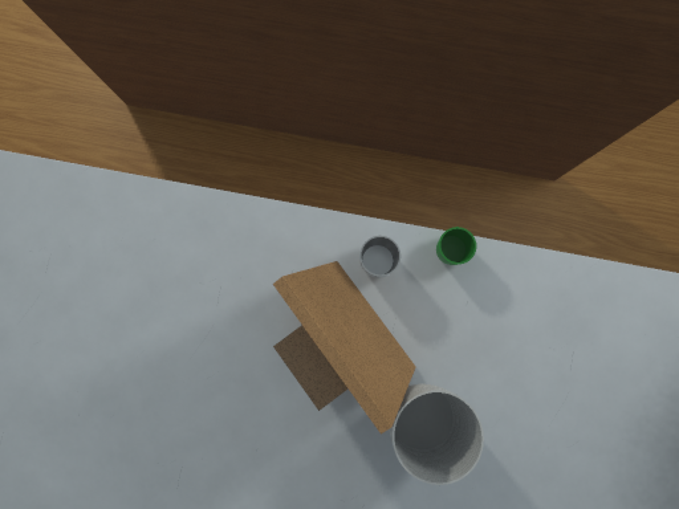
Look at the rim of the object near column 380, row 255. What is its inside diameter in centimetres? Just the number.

4.7

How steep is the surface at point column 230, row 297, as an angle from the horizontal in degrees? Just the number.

0

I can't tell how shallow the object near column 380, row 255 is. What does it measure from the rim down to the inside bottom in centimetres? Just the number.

4.7

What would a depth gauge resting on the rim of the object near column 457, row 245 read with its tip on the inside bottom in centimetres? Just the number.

3.4

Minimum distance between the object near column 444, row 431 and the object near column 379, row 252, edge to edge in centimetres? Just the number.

13.5

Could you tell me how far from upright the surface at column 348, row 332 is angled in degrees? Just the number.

18

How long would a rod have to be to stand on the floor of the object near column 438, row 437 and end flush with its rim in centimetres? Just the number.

10.8

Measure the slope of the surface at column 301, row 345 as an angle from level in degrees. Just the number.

0

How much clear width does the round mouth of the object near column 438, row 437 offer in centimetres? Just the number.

9.1

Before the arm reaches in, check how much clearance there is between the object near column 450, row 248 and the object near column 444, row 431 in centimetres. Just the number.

15.0

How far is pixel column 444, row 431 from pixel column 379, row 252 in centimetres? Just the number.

24.0

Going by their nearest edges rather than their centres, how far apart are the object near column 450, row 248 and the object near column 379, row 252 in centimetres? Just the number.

5.0

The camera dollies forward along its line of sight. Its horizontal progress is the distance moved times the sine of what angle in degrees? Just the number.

8

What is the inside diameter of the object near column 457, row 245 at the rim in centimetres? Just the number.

4.2

